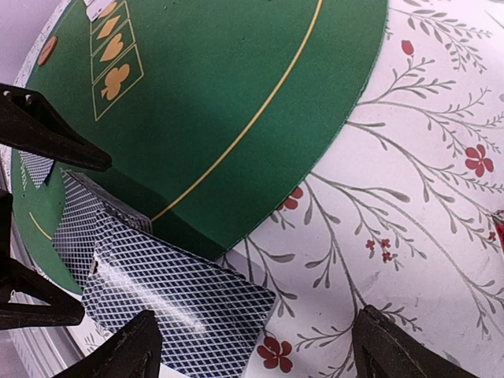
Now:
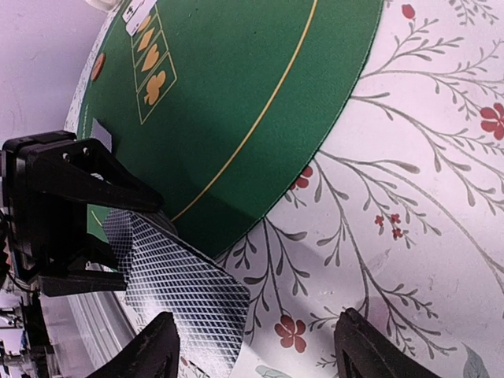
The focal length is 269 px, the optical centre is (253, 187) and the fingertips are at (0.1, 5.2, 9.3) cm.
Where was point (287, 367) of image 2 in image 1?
out of view
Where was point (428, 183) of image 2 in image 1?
[417, 211]
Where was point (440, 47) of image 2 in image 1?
[434, 87]
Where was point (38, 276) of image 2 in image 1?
out of view
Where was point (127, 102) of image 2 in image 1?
[79, 94]
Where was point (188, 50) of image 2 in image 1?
[160, 44]
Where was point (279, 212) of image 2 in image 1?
[264, 232]
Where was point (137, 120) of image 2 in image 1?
[91, 115]
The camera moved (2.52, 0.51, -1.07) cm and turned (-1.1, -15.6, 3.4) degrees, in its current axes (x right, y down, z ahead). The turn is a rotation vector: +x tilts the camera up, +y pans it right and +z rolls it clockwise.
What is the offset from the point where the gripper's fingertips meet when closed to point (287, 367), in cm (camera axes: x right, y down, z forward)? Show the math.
Same point in image 1: out of view, so can't triangulate
Estimated depth ~ 10.8 cm
Right of the camera ~ 1.6 cm
Down from the camera ~ 8.6 cm
Offset = (right, down, depth) - fingertips = (1.6, 8.6, 10.8) - (0.1, 5.2, 9.3) = (1.5, 3.4, 1.5) cm
Would closing now pinch that exact spot? no
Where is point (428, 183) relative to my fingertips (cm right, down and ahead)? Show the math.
Same point in image 1: (417, 211)
Lens distortion: large, but it mostly cancels out here
Without the rotation = (417, 211) rotated by (1.1, 15.6, -3.4) degrees = (542, 196)
Parallax in x = 542 - 428 = 114 px
Pixels from centre = 542 - 253 = 289 px
Depth = (focal length * move right - pixels from centre * move ahead) / parallax = (269 * 2.52 - 289 * (-1.07)) / 114 = (677.88 - (-309.23)) / 114 = 987.11 / 114 = 8.7 cm
Right of the camera ~ 6.6 cm
Down from the camera ~ -0.2 cm
Offset = (right, down, depth) - fingertips = (6.6, -0.2, 8.7) - (0.1, 5.2, 9.3) = (6.5, -5.4, -0.6) cm
Would closing now pinch that exact spot? no
